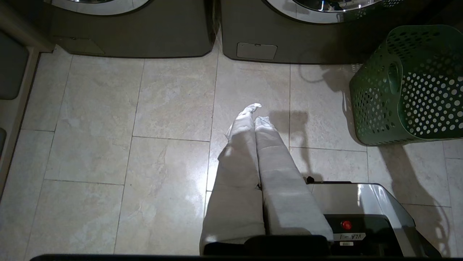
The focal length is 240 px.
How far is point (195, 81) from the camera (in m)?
1.09
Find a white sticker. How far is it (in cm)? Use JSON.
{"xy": [346, 244], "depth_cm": 69.6}
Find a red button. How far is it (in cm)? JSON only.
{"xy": [346, 224], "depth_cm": 69.9}
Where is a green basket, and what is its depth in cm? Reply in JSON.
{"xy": [417, 51], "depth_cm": 91.7}
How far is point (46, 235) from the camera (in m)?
0.95
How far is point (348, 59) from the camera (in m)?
1.05
